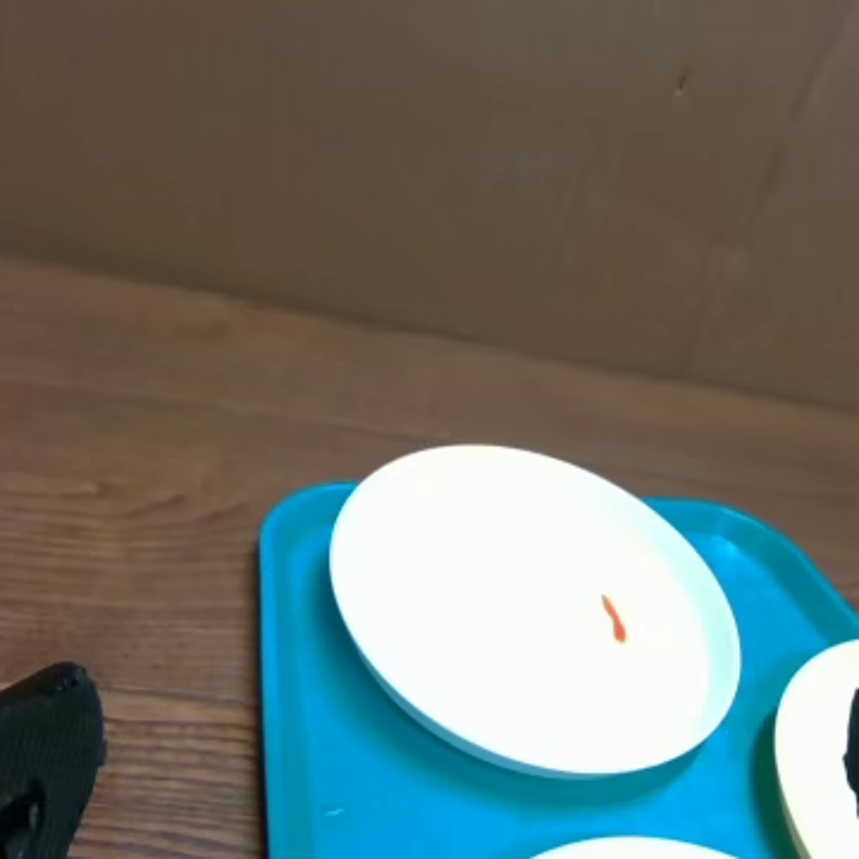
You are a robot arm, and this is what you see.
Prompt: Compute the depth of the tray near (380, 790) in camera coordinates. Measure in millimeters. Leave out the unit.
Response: 268

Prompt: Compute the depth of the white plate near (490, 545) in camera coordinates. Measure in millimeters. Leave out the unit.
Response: 380

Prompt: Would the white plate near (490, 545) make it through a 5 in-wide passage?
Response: nope

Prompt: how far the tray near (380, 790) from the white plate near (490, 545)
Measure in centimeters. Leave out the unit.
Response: 14

